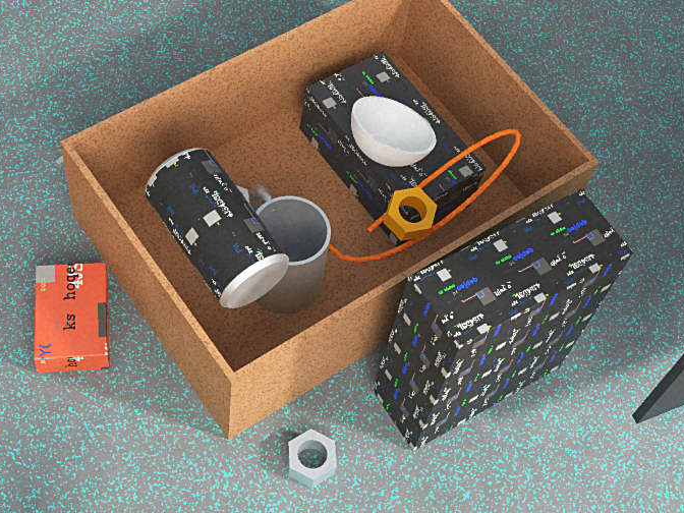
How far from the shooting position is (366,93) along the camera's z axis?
109.3 cm

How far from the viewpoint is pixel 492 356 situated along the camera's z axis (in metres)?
0.885

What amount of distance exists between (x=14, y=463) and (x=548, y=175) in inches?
21.06

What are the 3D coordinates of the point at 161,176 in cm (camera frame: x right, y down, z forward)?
(-14.5, -6.4, 93.4)

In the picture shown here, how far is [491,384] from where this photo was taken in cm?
95.4

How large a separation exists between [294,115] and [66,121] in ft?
0.725

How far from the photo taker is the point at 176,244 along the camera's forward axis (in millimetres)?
1066

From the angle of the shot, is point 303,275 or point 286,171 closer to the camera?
point 303,275

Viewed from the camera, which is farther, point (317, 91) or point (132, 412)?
point (317, 91)

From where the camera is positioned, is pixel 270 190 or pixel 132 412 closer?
pixel 132 412

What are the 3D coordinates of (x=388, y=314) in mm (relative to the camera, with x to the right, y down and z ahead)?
(39, 48, 983)

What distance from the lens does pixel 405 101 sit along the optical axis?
3.592 feet

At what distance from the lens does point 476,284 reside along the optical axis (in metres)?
0.841

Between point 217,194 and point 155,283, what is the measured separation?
8.6 cm

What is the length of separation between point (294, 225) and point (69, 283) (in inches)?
7.94

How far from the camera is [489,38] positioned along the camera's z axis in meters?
1.232

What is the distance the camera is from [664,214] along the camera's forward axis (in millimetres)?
1143
